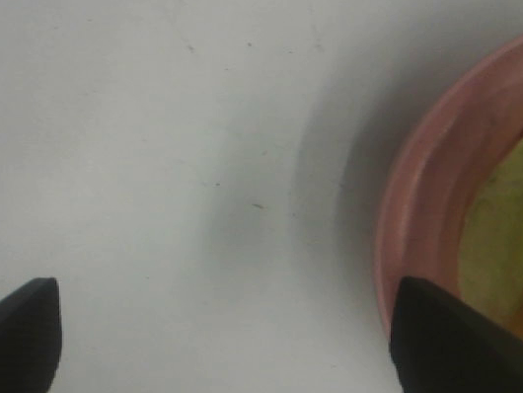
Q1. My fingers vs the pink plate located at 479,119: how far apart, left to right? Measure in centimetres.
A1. 11.7 cm right

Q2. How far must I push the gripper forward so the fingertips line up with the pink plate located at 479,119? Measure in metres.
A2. 0.118 m

